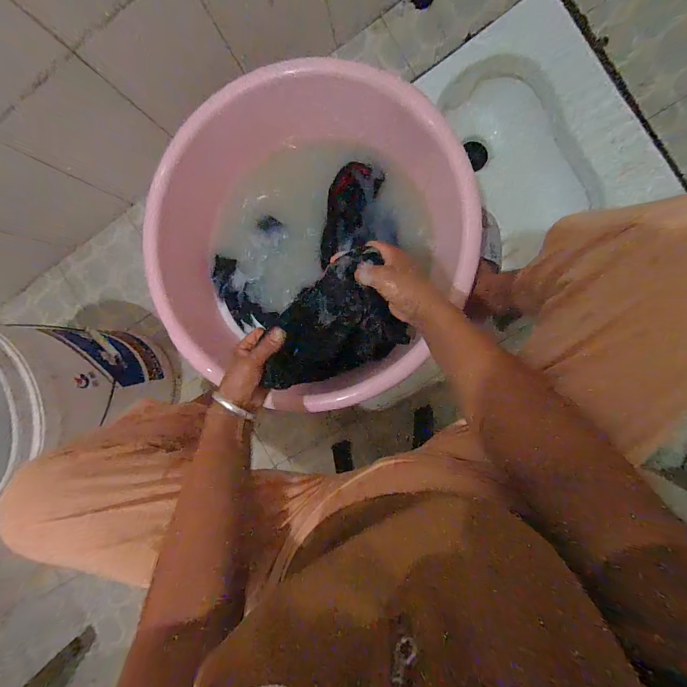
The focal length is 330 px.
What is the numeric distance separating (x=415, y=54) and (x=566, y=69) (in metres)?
0.304

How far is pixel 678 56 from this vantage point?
601mm

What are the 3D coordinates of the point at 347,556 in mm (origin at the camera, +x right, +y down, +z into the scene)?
(3, 156, 239)

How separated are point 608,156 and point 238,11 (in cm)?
74.8

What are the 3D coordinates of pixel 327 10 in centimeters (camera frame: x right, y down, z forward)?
(-3.1, -63.0, 61.6)

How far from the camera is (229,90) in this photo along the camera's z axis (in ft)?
1.900

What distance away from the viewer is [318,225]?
720 mm

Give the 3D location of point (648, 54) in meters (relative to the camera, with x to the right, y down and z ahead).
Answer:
(0.586, -0.555, 0.625)

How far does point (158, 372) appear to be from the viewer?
0.796 metres

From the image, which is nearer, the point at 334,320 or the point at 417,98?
the point at 334,320

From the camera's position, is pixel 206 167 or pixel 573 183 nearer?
pixel 206 167

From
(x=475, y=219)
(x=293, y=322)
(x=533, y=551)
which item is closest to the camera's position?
(x=533, y=551)

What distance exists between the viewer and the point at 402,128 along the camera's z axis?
586 mm

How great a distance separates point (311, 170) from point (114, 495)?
64.3cm

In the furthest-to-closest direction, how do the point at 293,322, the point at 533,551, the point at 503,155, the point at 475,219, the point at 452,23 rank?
the point at 503,155 → the point at 452,23 → the point at 475,219 → the point at 293,322 → the point at 533,551

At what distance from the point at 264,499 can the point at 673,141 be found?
3.197 feet

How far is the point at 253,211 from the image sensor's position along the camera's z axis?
2.272ft

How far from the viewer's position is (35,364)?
0.537 metres

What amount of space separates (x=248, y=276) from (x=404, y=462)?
535 mm

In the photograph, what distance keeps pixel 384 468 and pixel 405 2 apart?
0.911 m

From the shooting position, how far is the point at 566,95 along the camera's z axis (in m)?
0.675

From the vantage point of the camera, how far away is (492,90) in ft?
2.509

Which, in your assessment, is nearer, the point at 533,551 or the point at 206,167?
the point at 533,551
